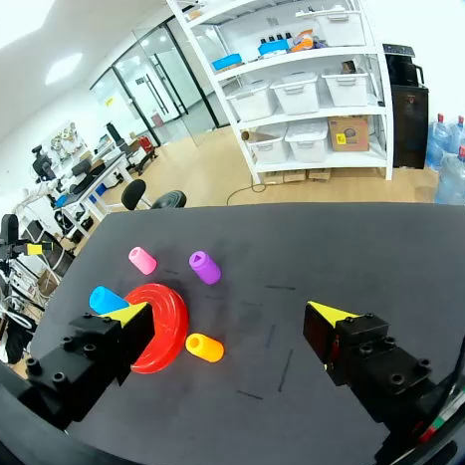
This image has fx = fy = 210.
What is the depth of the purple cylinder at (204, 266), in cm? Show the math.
True size ≈ 6.0 cm
Endpoints: (193, 254), (217, 281)
Apparent size = √((217 - 193)² + (281 - 254)²) = 36 px
Depth = focal length · true size / apparent size = 210 · 6.0 / 36 = 35.0 cm
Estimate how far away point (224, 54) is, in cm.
124.1
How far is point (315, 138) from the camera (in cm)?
123.4
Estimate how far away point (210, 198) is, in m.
1.937
